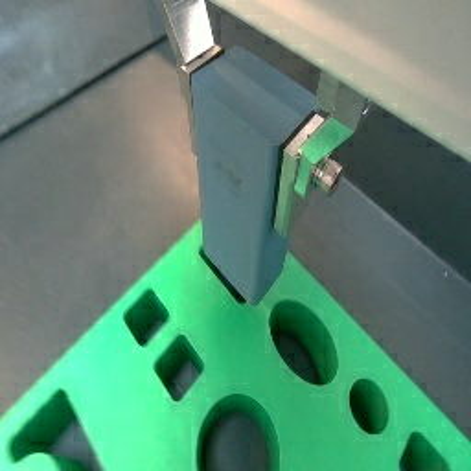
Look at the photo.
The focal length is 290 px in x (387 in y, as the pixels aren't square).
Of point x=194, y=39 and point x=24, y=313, point x=194, y=39 is higher.
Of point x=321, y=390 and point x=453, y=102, point x=453, y=102 is higher.
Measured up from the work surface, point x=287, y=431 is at 5.0 centimeters.
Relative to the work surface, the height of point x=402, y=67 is 22.1 centimeters.
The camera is 25.8 centimeters above the work surface.
